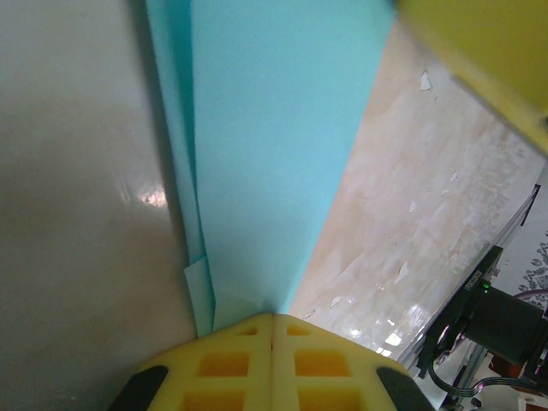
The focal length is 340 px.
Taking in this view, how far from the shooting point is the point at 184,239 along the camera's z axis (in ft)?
0.207

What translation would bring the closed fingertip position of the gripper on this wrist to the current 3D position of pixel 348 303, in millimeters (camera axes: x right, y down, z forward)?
(31, 4, 40)

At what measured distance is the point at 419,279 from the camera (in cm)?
20.2

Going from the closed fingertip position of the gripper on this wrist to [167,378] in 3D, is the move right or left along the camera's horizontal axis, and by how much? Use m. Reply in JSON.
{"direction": "left", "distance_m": 0.019}

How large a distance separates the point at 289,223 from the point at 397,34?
58 millimetres

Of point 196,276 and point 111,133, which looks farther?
point 196,276

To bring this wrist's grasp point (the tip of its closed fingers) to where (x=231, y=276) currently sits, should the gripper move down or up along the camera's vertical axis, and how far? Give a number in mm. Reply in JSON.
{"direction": "up", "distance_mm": 19}

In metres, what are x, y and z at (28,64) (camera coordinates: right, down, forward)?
(-0.027, -0.016, 0.038)

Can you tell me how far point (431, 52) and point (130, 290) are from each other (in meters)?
0.109

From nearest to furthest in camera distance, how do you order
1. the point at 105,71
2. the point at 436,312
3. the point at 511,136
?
1. the point at 105,71
2. the point at 511,136
3. the point at 436,312

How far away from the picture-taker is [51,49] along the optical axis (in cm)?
3.9

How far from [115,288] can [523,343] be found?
1.286 feet

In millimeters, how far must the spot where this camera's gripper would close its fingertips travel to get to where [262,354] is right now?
25

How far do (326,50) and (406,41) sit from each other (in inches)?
1.57

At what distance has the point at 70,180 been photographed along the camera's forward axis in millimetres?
45

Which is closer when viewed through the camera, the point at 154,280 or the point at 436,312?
the point at 154,280

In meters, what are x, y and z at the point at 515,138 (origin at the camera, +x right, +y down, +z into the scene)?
(0.187, -0.053, 0.252)

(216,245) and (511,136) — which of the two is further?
(511,136)

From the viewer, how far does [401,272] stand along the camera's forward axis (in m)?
0.170

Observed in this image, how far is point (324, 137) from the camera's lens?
0.253 feet

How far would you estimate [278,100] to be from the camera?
0.207 ft

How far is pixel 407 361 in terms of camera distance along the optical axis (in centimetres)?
28.0

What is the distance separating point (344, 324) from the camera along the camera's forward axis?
5.47 inches

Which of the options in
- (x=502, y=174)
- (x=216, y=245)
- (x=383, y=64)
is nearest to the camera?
(x=216, y=245)

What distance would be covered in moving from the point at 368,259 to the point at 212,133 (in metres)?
0.096

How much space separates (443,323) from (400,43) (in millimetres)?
303

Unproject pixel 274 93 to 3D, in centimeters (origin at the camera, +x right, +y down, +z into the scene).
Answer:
(0.1, -2.1, 6.2)
